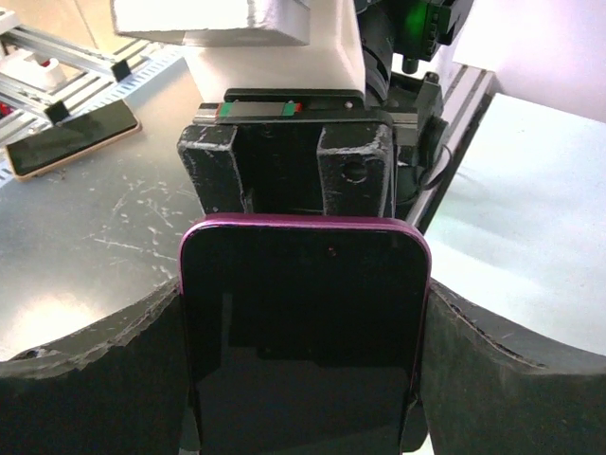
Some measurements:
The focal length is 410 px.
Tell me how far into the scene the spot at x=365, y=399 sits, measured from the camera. Looks like 0.128m.
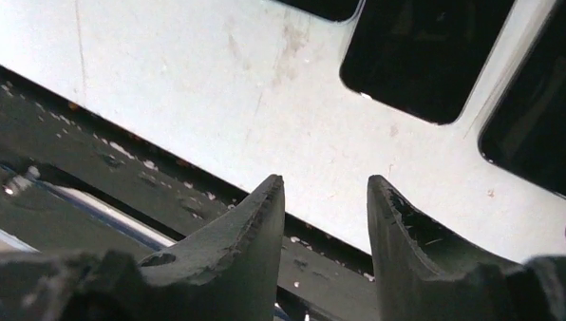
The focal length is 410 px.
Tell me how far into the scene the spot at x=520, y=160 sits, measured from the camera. Looks like 0.206m.
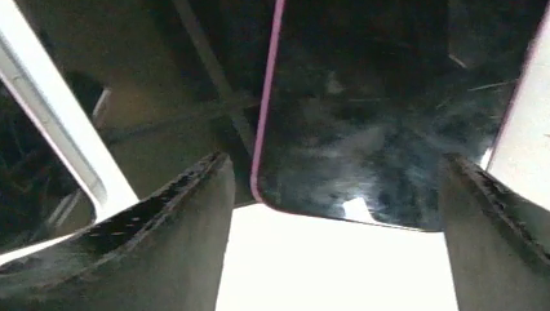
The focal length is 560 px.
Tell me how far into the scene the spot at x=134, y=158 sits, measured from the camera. Looks like 0.193m.
